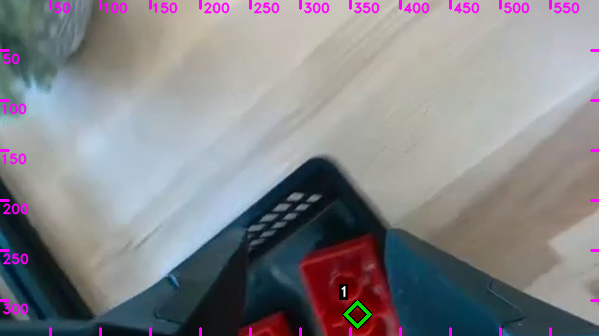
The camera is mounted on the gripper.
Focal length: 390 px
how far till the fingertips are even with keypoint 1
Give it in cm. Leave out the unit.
4.1
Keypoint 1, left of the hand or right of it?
right
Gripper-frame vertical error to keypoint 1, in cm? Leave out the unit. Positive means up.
-5.6
